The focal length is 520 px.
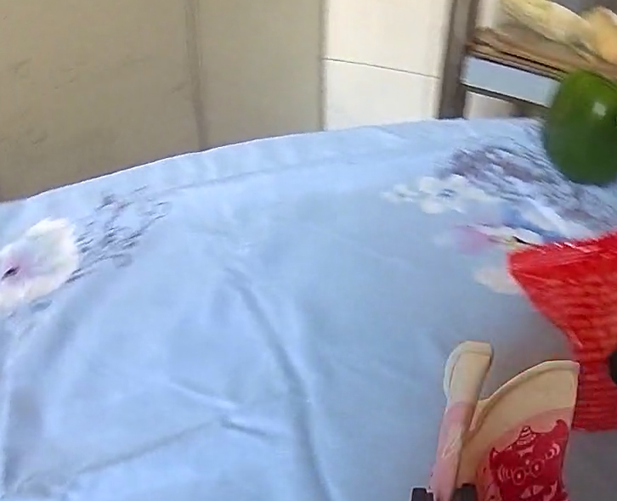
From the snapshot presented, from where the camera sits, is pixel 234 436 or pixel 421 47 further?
pixel 421 47

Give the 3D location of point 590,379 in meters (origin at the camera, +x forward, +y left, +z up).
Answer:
(0.190, -0.116, -0.051)

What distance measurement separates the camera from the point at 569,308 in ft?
0.638

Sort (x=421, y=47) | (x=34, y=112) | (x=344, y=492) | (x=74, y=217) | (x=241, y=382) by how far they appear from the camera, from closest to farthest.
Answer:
(x=344, y=492) < (x=241, y=382) < (x=74, y=217) < (x=34, y=112) < (x=421, y=47)

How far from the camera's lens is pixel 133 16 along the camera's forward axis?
721 mm

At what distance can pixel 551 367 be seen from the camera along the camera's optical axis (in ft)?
0.423

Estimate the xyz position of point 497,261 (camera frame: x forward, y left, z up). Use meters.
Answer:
(0.295, -0.110, -0.004)

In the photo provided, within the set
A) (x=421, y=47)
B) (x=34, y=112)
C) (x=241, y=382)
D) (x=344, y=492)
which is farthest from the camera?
(x=421, y=47)

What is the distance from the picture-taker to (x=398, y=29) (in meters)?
1.032

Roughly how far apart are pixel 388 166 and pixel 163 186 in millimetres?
162

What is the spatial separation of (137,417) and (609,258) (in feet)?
0.704

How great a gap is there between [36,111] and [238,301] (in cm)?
55.5

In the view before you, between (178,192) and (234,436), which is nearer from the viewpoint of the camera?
(234,436)

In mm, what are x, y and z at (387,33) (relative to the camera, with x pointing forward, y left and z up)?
(1051, -141, 469)

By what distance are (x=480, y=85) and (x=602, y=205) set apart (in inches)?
10.94

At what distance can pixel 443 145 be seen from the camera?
398 mm

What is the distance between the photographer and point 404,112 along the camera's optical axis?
3.707 ft

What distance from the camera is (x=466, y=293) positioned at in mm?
274

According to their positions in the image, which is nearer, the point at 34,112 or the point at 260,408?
the point at 260,408

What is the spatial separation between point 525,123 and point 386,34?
0.714 m

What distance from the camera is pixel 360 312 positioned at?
0.266 meters

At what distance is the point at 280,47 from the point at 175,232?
2.680ft

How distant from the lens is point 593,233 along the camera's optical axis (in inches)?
12.56
